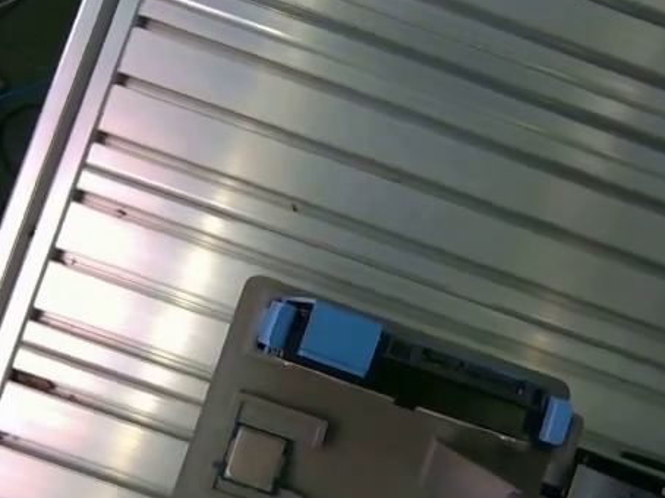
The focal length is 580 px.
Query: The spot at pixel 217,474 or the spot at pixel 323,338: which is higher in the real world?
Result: The spot at pixel 323,338 is higher.
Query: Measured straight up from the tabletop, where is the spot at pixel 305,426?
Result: It's 0.7 inches up.
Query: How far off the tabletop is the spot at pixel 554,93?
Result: It's 0.0 inches up.
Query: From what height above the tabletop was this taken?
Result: It's 14.5 inches up.
